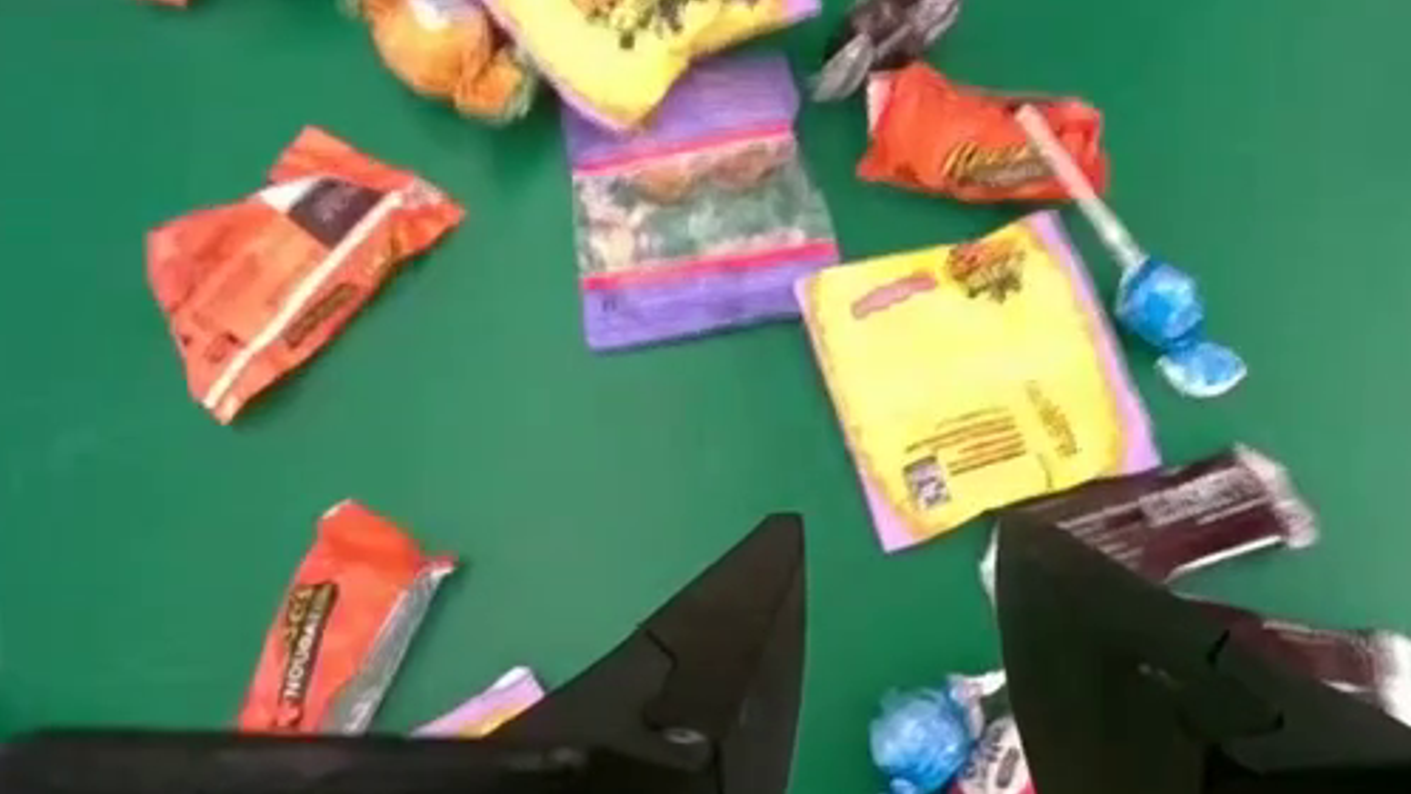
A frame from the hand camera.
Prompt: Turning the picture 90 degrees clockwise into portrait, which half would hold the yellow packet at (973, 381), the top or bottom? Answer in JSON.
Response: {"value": "bottom"}

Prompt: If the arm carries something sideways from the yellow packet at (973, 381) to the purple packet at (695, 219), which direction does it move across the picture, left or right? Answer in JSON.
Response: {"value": "left"}

